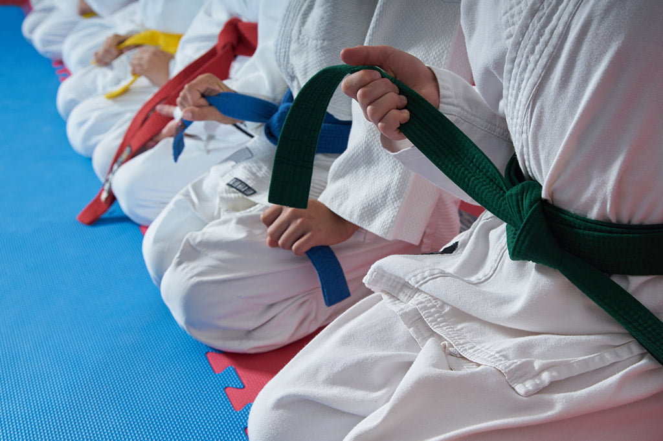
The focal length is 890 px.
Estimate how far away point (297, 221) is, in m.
0.922
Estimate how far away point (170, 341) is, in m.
0.986
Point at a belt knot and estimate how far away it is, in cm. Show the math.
Pixel: (529, 226)
Endpoints: (518, 183), (540, 263)
Span in the image = √((540 − 518)² + (263 − 183)²) = 83 px
True span ≈ 6.5 cm
Depth = focal length × true span ÷ span in the image = 890 × 6.5 ÷ 83 = 69.7 cm
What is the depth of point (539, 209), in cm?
70.2
